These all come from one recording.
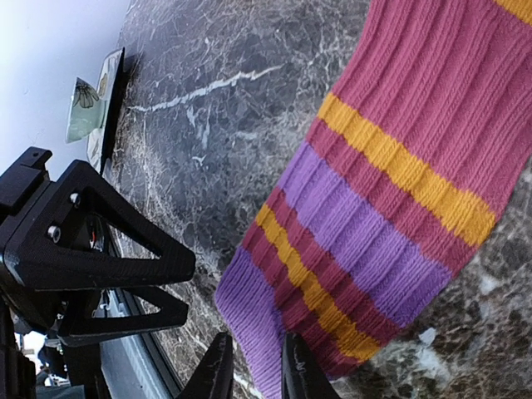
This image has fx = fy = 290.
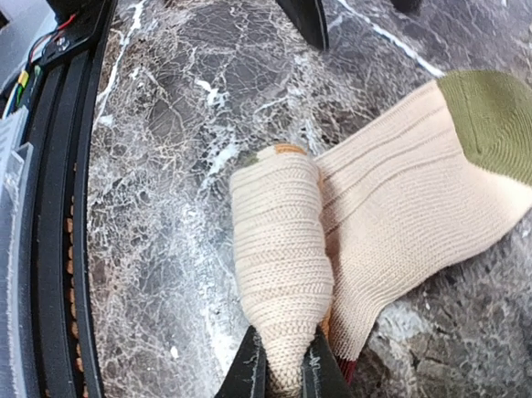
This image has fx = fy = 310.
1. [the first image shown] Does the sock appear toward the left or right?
right
